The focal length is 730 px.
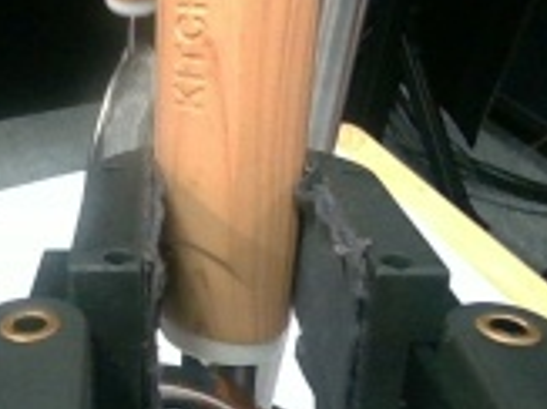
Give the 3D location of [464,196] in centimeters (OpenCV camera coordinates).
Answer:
(40.2, -2.0, 165.9)

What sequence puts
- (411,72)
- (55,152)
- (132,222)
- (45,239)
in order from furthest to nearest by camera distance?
(411,72)
(55,152)
(45,239)
(132,222)

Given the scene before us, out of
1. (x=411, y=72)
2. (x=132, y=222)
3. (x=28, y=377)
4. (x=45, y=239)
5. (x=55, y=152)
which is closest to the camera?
(x=28, y=377)

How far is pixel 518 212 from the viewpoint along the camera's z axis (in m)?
1.75

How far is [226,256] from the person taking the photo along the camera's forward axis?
98 millimetres

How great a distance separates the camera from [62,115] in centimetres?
158.3

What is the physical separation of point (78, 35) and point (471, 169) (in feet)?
3.09

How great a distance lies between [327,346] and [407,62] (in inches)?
64.04

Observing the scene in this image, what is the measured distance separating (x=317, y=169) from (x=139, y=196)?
0.03 m

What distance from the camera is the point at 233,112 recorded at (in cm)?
9.2

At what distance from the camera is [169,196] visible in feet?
0.32

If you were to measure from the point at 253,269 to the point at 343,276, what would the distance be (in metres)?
0.02

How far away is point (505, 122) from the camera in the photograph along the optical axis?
1.89 metres

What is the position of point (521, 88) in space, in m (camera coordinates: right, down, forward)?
(0.563, -0.270, 1.792)

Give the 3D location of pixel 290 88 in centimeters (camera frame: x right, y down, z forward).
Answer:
(0.2, -1.5, 9.4)

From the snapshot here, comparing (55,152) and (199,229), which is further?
(55,152)

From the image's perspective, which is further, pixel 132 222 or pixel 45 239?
pixel 45 239

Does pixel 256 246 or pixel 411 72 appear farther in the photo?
pixel 411 72

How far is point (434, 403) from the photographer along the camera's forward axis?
0.07 meters

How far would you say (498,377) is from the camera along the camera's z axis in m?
0.07

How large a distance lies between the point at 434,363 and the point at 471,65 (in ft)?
5.26

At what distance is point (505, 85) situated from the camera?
71.89 inches

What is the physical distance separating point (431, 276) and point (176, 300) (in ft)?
0.13
